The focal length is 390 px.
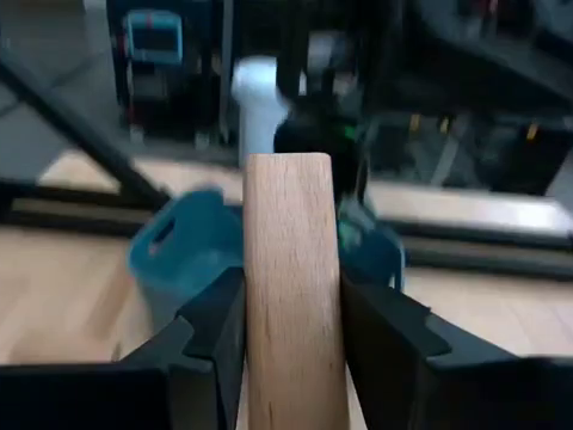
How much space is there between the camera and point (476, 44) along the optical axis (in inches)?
6.44

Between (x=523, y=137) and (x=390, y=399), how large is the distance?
91.86 inches

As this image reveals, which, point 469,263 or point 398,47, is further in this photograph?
point 469,263

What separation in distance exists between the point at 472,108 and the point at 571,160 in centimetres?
368.3

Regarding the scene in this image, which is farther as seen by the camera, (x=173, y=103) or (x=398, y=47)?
(x=173, y=103)

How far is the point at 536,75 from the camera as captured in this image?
155 mm

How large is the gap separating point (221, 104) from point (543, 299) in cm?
227.8

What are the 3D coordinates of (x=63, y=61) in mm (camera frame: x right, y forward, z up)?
(-2064, 3366, 1424)

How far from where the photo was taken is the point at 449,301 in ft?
1.331

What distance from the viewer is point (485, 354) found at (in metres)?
0.063

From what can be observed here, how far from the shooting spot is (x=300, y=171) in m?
0.104

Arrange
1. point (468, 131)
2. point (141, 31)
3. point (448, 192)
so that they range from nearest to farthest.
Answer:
point (448, 192), point (141, 31), point (468, 131)

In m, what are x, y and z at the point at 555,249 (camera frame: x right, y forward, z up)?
(0.320, 0.488, -0.041)

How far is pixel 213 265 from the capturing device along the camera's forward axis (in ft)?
1.254

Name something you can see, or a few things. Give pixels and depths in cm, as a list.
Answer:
- tan block (291, 287): 9.4 cm

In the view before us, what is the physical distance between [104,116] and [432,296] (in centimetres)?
277.4

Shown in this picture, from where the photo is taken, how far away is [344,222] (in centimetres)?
38.4

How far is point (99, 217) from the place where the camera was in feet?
1.331
